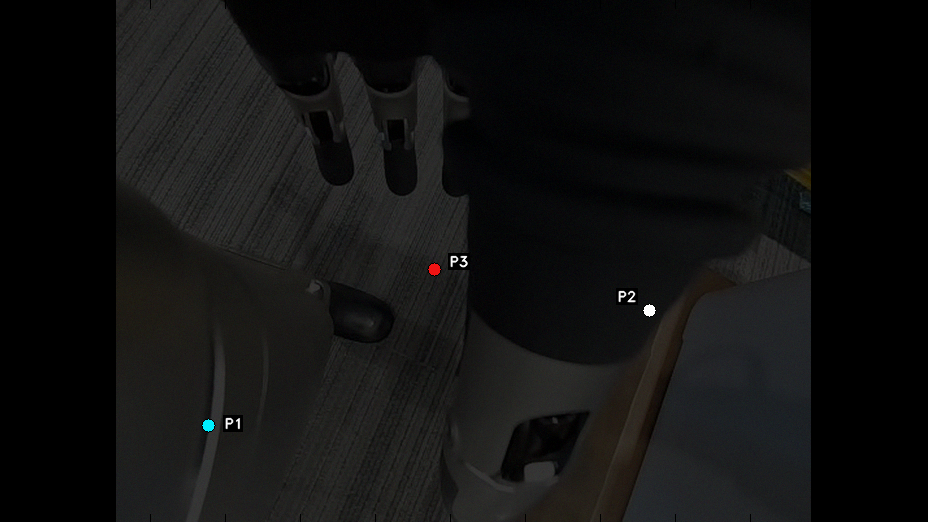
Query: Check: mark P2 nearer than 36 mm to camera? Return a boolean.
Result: False
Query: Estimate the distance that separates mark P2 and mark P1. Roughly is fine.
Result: 141 mm.
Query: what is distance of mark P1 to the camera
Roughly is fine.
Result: 128 mm.
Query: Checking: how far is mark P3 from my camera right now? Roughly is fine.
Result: 585 mm.
